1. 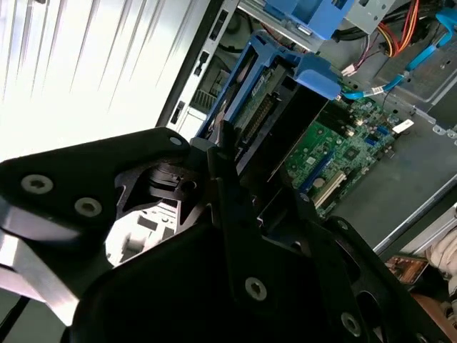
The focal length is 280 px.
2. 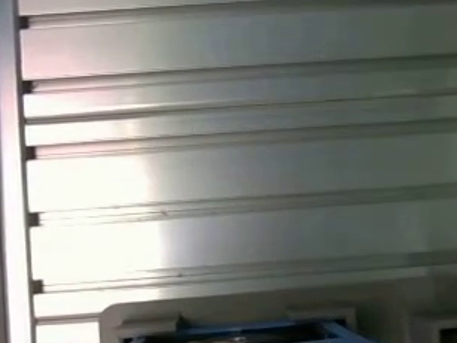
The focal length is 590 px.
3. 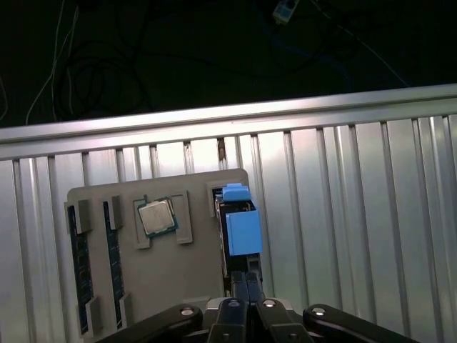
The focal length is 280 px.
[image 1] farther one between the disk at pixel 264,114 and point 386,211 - point 386,211
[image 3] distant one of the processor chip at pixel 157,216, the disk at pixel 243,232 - the processor chip
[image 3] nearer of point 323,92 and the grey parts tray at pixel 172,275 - the grey parts tray at pixel 172,275
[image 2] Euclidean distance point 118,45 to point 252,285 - 16.5 centimeters
